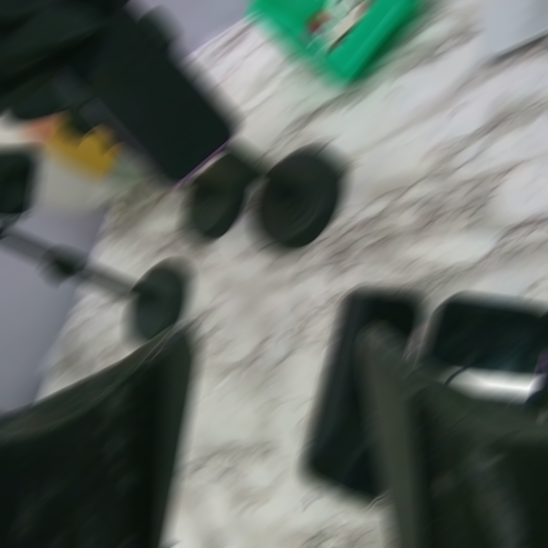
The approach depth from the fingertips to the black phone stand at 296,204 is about 255 millimeters.
